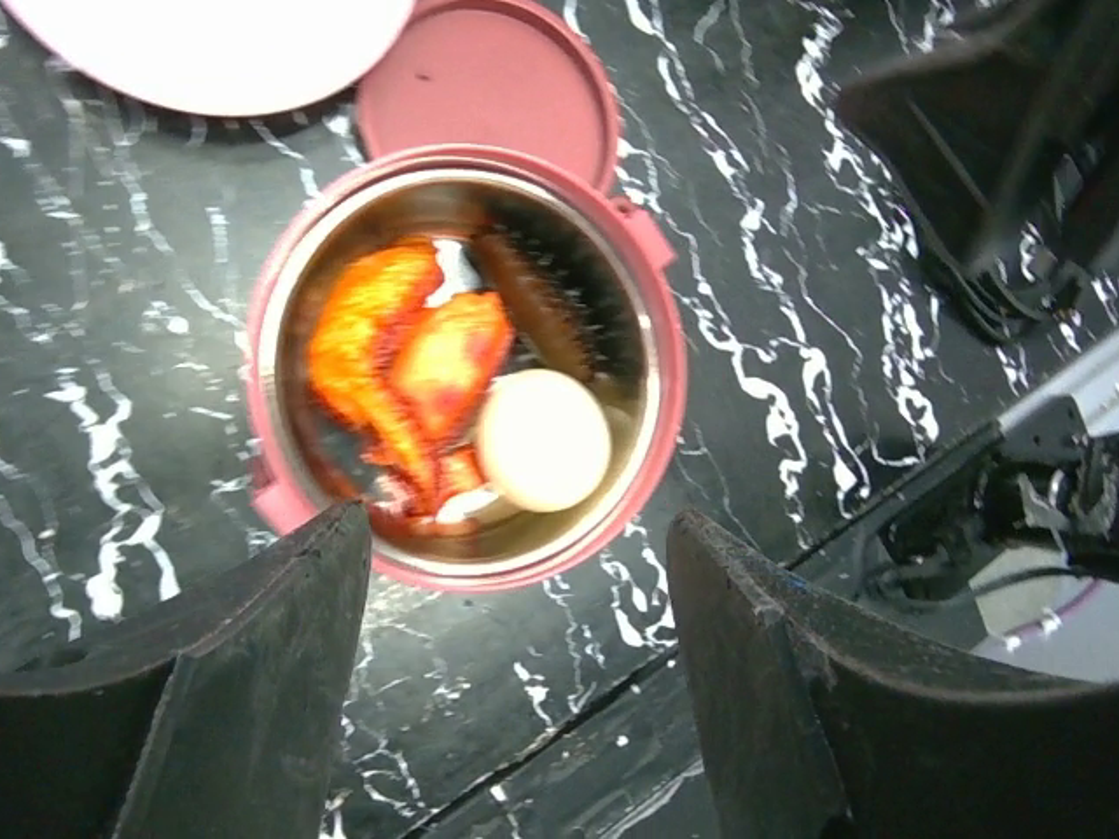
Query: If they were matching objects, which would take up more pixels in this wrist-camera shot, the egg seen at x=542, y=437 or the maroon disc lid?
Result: the egg
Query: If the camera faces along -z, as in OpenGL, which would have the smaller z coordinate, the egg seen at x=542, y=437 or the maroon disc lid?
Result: the maroon disc lid
